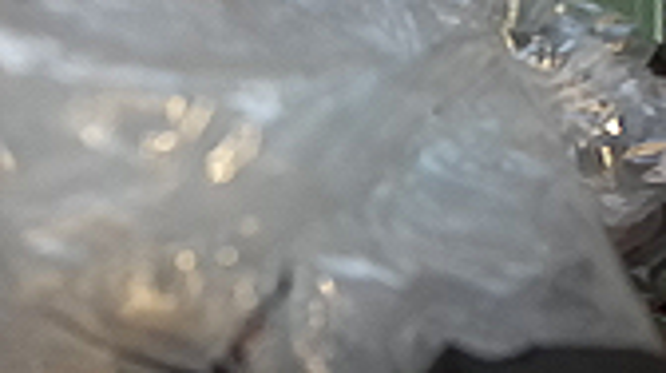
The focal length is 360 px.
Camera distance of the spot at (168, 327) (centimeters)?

Approximately 11.5 cm

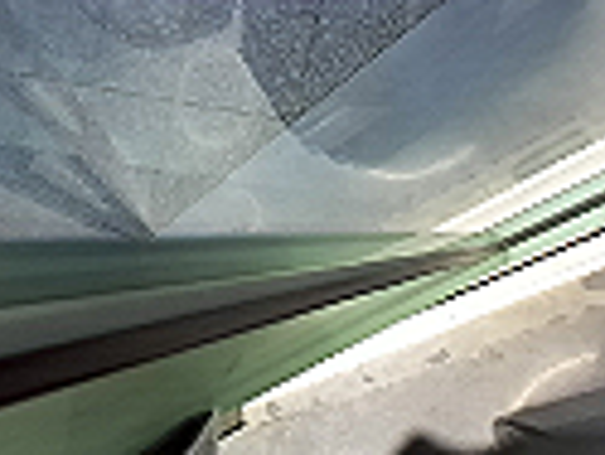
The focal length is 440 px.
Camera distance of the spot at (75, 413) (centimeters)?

Approximately 14.5 cm

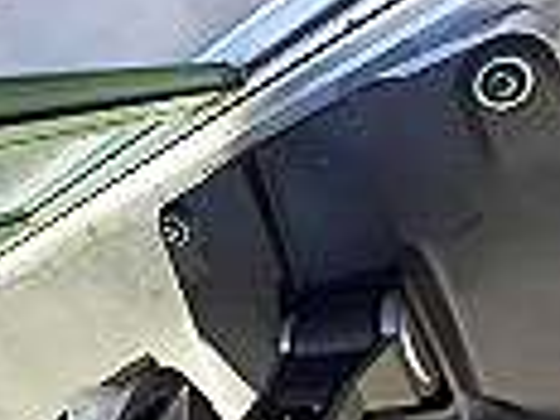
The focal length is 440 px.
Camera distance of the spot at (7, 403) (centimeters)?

Approximately 198.9 cm

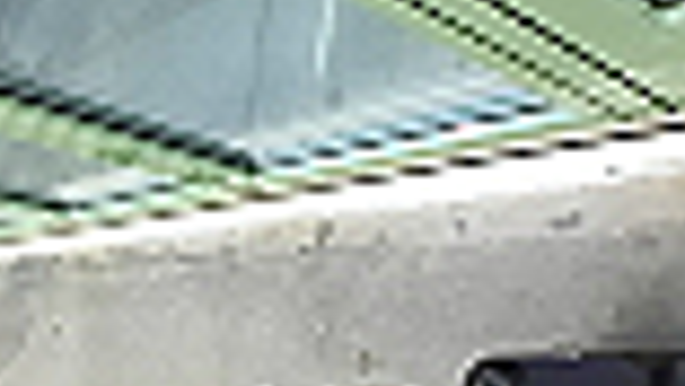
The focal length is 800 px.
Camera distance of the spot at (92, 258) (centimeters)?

Approximately 233.8 cm

